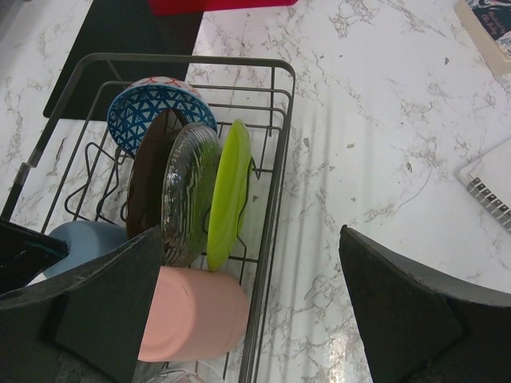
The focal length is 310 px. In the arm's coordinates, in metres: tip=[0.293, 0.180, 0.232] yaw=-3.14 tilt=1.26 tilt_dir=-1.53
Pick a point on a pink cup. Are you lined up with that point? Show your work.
Pink cup: pixel (197, 319)
Where the gripper would land if it went straight down: (279, 285)
Gap right in the image ≈ -0.045 m
Gap up in the image ≈ -0.037 m
Image right, in the arm's axes = (cos(yaw), sin(yaw)) = (cos(-3.14), sin(-3.14)) = (-1.000, -0.002)
Image up, in the arm's axes = (-sin(yaw), cos(yaw)) = (0.002, -1.000)
Move = gap right · image right + gap up · image up = -0.045 · (-1.000, -0.002) + (-0.037) · (0.002, -1.000) = (0.045, 0.037) m
New position = tip + move = (0.293, 0.180) + (0.045, 0.037) = (0.338, 0.217) m
Length of the move = √(0.045² + 0.037²) = 0.058 m
Lined up (within 0.02 m)? 0.058 ≥ 0.02, so no
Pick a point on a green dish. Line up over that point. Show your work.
Green dish: pixel (229, 193)
Where the gripper would land if it went straight down: (279, 285)
Gap right in the image ≈ -0.029 m
Gap up in the image ≈ 0.058 m
Image right, in the arm's axes = (cos(yaw), sin(yaw)) = (cos(-3.14), sin(-3.14)) = (-1.000, -0.002)
Image up, in the arm's axes = (-sin(yaw), cos(yaw)) = (0.002, -1.000)
Move = gap right · image right + gap up · image up = -0.029 · (-1.000, -0.002) + 0.058 · (0.002, -1.000) = (0.029, -0.058) m
New position = tip + move = (0.293, 0.180) + (0.029, -0.058) = (0.322, 0.122) m
Length of the move = √(0.029² + (-0.058)²) = 0.065 m
Lined up before the move (within 0.02 m)? 0.065 ≥ 0.02, so no
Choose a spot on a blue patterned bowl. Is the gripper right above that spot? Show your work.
Blue patterned bowl: pixel (140, 103)
Where the gripper would land if it went straight down: (279, 285)
Gap right in the image ≈ -0.130 m
Gap up in the image ≈ 0.173 m
Image right, in the arm's axes = (cos(yaw), sin(yaw)) = (cos(-3.14), sin(-3.14)) = (-1.000, -0.002)
Image up, in the arm's axes = (-sin(yaw), cos(yaw)) = (0.002, -1.000)
Move = gap right · image right + gap up · image up = -0.130 · (-1.000, -0.002) + 0.173 · (0.002, -1.000) = (0.130, -0.173) m
New position = tip + move = (0.293, 0.180) + (0.130, -0.173) = (0.423, 0.007) m
Length of the move = √(0.130² + (-0.173)²) = 0.216 m
Lined up (within 0.02 m)? 0.216 ≥ 0.02, so no
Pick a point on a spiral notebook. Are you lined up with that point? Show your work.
Spiral notebook: pixel (487, 177)
Where the gripper would land if it went straight down: (279, 285)
Gap right in the image ≈ 0.242 m
Gap up in the image ≈ 0.110 m
Image right, in the arm's axes = (cos(yaw), sin(yaw)) = (cos(-3.14), sin(-3.14)) = (-1.000, -0.002)
Image up, in the arm's axes = (-sin(yaw), cos(yaw)) = (0.002, -1.000)
Move = gap right · image right + gap up · image up = 0.242 · (-1.000, -0.002) + 0.110 · (0.002, -1.000) = (-0.242, -0.110) m
New position = tip + move = (0.293, 0.180) + (-0.242, -0.110) = (0.051, 0.070) m
Length of the move = √((-0.242)² + (-0.110)²) = 0.266 m
Lined up (within 0.02 m)? 0.266 ≥ 0.02, so no
